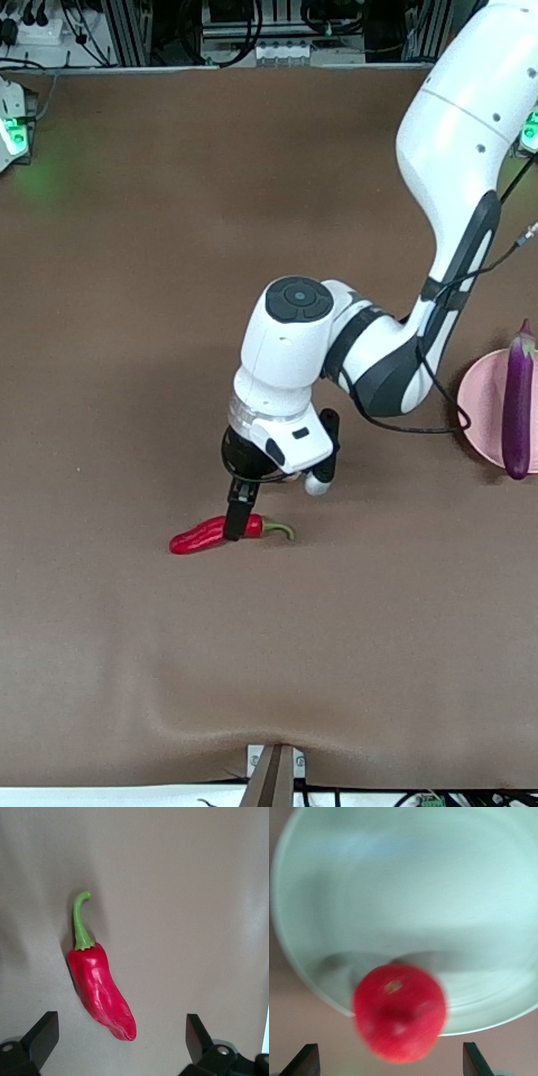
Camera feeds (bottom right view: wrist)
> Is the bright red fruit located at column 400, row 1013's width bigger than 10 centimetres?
no
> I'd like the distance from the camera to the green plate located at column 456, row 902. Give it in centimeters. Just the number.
18.0
